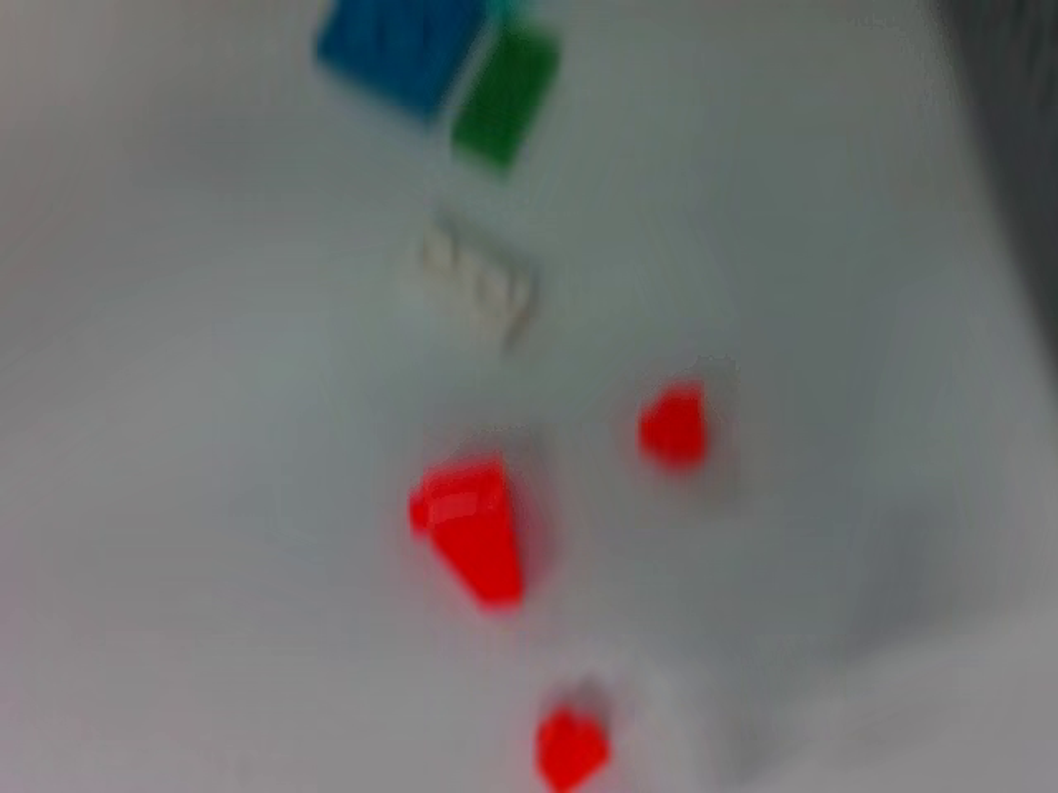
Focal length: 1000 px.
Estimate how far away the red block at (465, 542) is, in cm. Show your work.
Real size ~ 3.0 cm
Opposite edges: (455, 466), (472, 594)
Size in pixels = sqrt((472 - 455)**2 + (594 - 466)**2) = 129 px
Distance = focal length * real size / size in pixels = 1000 * 3.0 / 129 = 23.3 cm
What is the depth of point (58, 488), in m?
0.243
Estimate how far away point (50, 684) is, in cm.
23.6
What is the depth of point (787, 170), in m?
0.258
